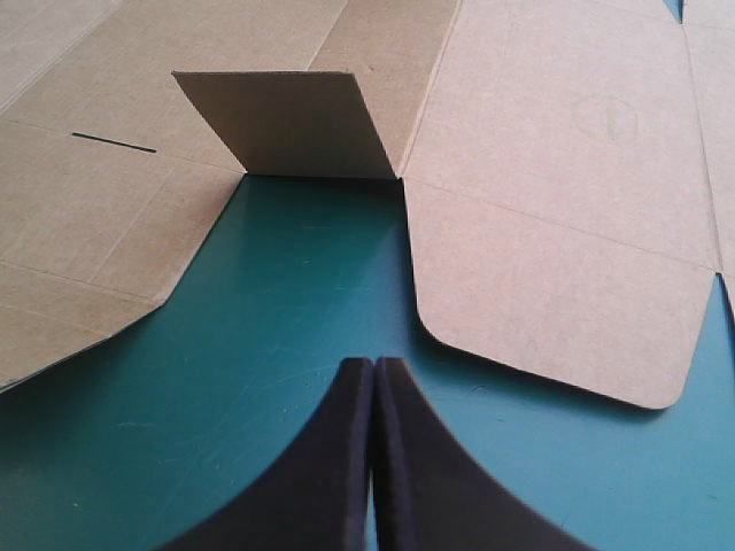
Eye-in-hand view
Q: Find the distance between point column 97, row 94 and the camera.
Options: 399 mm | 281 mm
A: 399 mm
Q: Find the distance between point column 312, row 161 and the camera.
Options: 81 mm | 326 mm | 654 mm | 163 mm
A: 326 mm
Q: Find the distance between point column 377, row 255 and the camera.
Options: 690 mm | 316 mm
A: 316 mm
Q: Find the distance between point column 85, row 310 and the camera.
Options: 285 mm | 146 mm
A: 285 mm
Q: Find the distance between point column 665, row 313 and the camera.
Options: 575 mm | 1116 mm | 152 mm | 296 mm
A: 296 mm
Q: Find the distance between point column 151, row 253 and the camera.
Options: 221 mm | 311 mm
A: 311 mm
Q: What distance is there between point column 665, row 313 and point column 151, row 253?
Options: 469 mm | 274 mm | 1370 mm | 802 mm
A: 274 mm
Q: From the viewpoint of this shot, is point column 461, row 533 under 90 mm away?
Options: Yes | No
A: Yes
